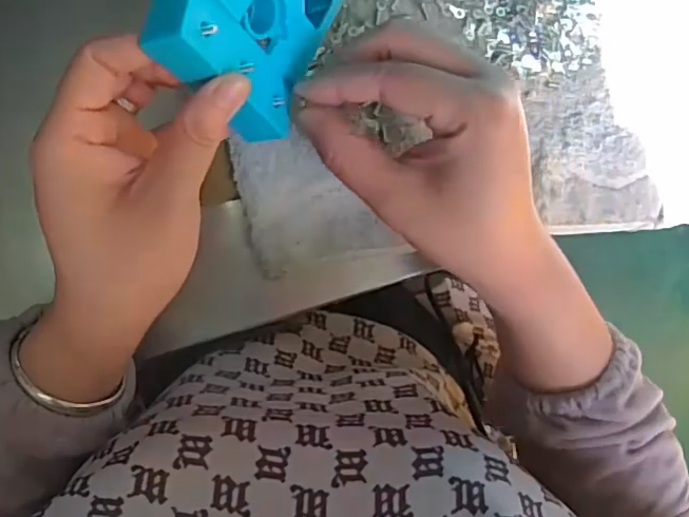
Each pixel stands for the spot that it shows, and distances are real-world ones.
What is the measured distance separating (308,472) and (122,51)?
18.0cm

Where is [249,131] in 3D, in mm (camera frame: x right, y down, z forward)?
(-39, -54, 270)

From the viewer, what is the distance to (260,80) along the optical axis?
0.261 metres

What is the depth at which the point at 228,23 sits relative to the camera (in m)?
0.234

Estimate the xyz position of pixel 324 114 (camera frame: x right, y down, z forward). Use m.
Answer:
(-0.007, -0.059, 0.263)

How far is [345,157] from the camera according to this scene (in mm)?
262

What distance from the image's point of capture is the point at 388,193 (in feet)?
0.853

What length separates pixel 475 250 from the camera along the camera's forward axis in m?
0.269

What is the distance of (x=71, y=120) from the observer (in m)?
0.217

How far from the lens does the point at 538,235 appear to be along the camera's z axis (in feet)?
0.904

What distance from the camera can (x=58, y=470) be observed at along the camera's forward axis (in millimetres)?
266

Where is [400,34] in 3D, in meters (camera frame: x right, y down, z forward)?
(0.026, -0.093, 0.260)

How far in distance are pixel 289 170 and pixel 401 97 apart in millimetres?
121

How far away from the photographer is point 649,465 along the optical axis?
308 millimetres

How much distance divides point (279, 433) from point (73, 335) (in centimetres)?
9.5
